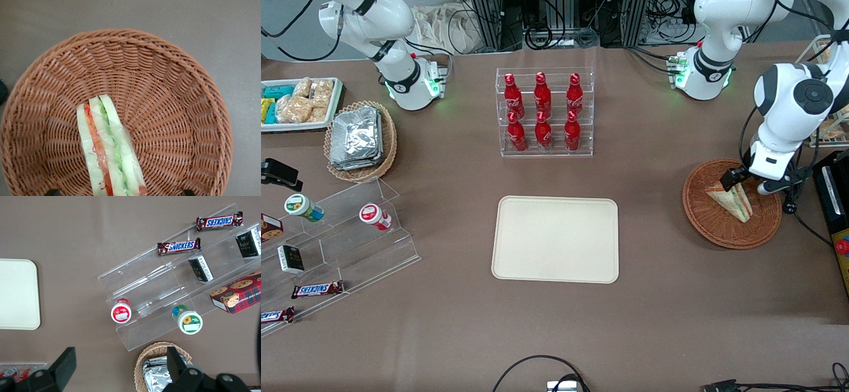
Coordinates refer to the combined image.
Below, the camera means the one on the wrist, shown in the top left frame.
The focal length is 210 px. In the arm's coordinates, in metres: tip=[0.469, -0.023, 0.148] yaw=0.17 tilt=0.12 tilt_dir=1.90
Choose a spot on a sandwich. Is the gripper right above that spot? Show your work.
Sandwich: pixel (108, 156)
Where the gripper would land: (126, 178)
Error right in the picture: about -0.019 m
Error up in the picture: about 0.019 m
Picture right, in the arm's axes = (cos(yaw), sin(yaw)) = (cos(0.17), sin(0.17)) = (0.986, 0.169)
Picture up, in the arm's axes = (-sin(yaw), cos(yaw)) = (-0.169, 0.986)
Move = error right * picture right + error up * picture up = -0.019 * (0.986, 0.169) + 0.019 * (-0.169, 0.986) = (-0.022, 0.016) m
Goal = tip + move = (0.469, -0.023) + (-0.022, 0.016) = (0.447, -0.007) m
Length of the move = sqrt((-0.022)^2 + 0.016^2) = 0.027 m
Lined up (within 0.02 m)? 0.027 >= 0.02, so no
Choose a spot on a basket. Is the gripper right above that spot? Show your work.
Basket: pixel (190, 103)
Where the gripper would land: (126, 178)
Error right in the picture: about 0.083 m
Error up in the picture: about 0.079 m
Picture right, in the arm's axes = (cos(yaw), sin(yaw)) = (cos(0.17), sin(0.17)) = (0.986, 0.169)
Picture up, in the arm's axes = (-sin(yaw), cos(yaw)) = (-0.169, 0.986)
Move = error right * picture right + error up * picture up = 0.083 * (0.986, 0.169) + 0.079 * (-0.169, 0.986) = (0.068, 0.092) m
Goal = tip + move = (0.469, -0.023) + (0.068, 0.092) = (0.537, 0.069) m
Length of the move = sqrt(0.068^2 + 0.092^2) = 0.114 m
Lined up (within 0.02 m)? 0.114 >= 0.02, so no
